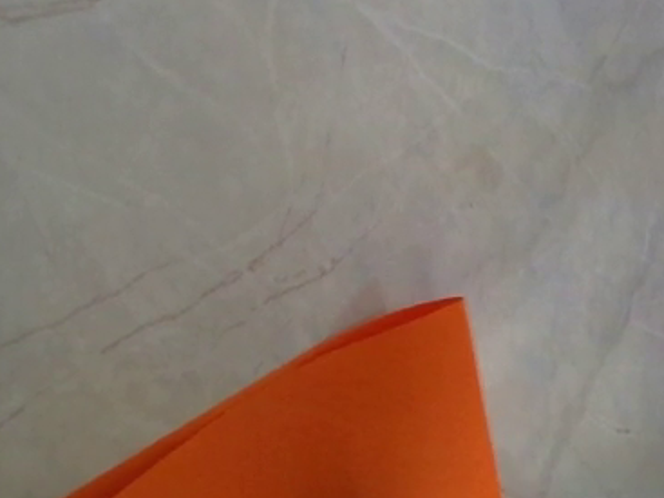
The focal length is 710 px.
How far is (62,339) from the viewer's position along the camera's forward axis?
0.069 m

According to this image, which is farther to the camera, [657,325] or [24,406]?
[657,325]

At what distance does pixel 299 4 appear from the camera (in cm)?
8.1

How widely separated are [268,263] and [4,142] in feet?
0.099

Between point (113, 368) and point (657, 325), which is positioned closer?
point (113, 368)

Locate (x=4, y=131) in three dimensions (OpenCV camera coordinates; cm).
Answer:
(-2.9, -1.0, 6.4)

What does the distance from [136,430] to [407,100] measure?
0.051 metres

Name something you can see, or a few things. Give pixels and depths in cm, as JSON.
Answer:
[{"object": "sheet", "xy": [341, 446], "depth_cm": 8.9}, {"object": "worktop", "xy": [142, 104], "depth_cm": 7.1}]

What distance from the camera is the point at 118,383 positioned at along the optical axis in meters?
0.073

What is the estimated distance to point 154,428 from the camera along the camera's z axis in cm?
7.5

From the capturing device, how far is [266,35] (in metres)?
0.079

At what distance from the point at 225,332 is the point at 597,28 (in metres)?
0.077

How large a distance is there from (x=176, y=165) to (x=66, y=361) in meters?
0.022

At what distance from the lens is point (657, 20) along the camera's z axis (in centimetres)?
12.2

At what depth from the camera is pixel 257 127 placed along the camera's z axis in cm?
7.9

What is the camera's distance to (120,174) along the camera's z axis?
71 millimetres

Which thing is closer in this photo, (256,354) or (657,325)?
(256,354)

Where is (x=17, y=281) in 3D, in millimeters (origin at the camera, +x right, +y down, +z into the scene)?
(-29, 3, 66)
